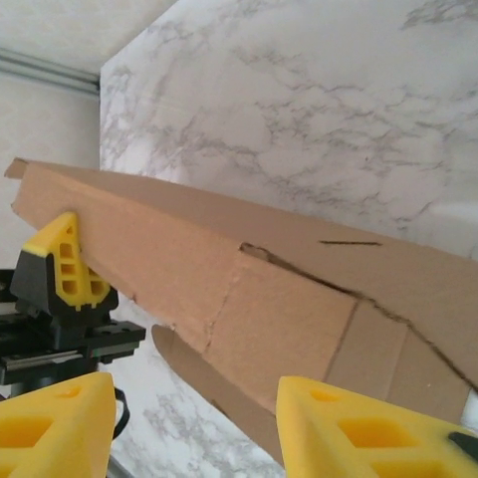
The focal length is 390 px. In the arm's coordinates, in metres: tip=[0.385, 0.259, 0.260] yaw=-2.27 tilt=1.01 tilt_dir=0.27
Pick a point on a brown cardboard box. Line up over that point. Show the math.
Brown cardboard box: at (264, 294)
Spot straight below the gripper: (310, 367)
Offset right in the picture ≈ -0.019 m
Offset up in the picture ≈ 0.022 m
Picture right, in the arm's axes = (cos(yaw), sin(yaw)) = (cos(-2.27), sin(-2.27)) = (-0.644, -0.765)
Picture up, in the arm's axes = (-sin(yaw), cos(yaw)) = (0.765, -0.644)
Move = offset right × picture right + offset up × picture up = -0.019 × (-0.644, -0.765) + 0.022 × (0.765, -0.644) = (0.029, 0.000) m
New position = tip + move = (0.385, 0.259) + (0.029, 0.000) = (0.414, 0.259) m
Distance to move = √(0.029² + 0.000²) = 0.029 m
Lined up before moving (within 0.02 m)? 0.029 ≥ 0.02, so no
